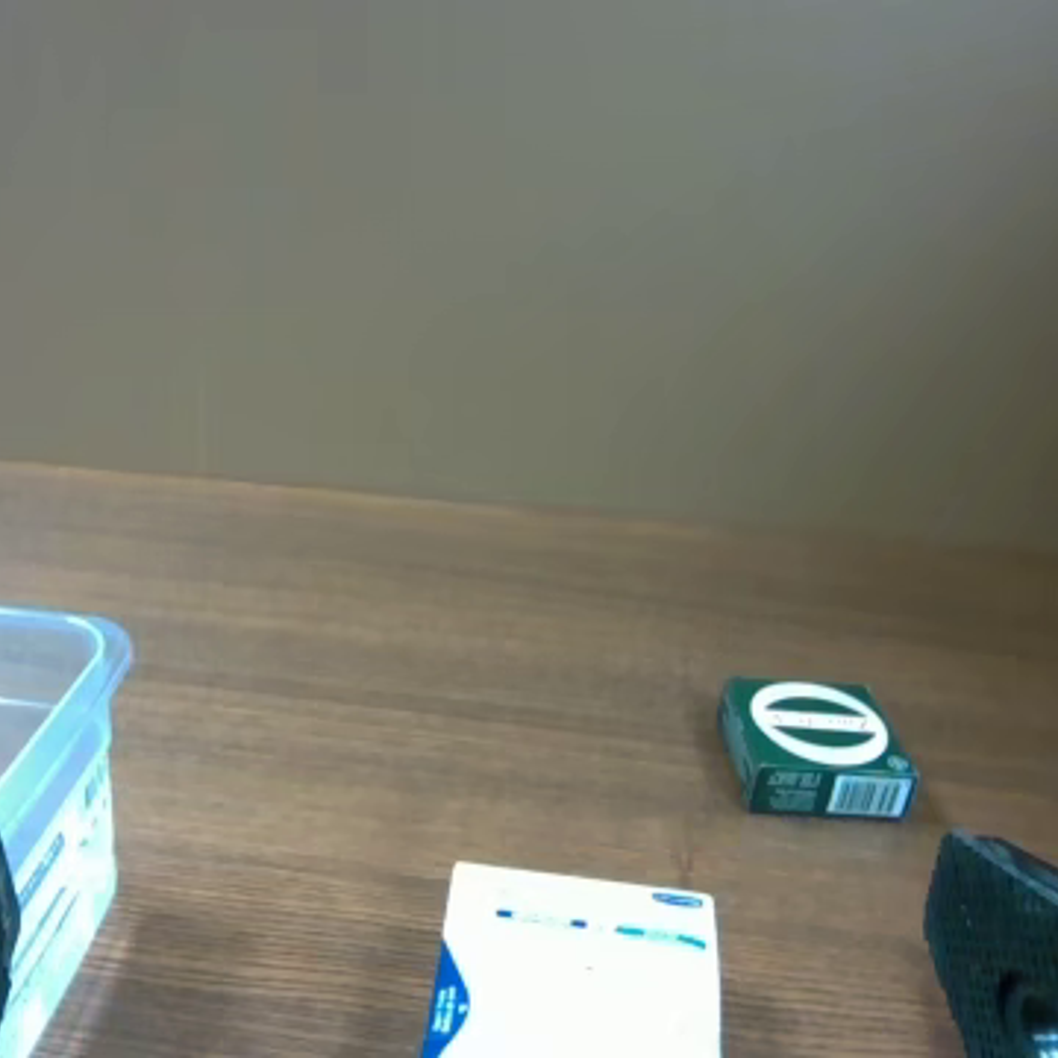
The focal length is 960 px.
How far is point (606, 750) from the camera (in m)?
0.408
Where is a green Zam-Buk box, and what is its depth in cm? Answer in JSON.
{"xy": [821, 762], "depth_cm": 37.5}
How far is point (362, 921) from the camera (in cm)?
31.8
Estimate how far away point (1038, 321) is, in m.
0.552
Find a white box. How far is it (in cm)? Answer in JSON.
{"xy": [580, 959], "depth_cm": 26.2}
